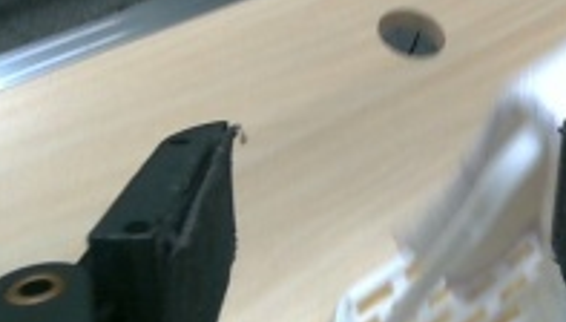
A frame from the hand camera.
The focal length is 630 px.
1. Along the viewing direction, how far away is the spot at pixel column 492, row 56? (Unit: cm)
Close to 43cm.
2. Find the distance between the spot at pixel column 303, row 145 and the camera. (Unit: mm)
I'd say 371mm.
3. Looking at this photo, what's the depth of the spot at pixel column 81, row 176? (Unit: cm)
I'd estimate 35cm.
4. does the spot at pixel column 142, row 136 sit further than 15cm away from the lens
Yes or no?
Yes.
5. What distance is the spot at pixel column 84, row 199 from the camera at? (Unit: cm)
Close to 34cm.
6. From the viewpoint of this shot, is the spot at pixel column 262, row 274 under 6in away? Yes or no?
No.
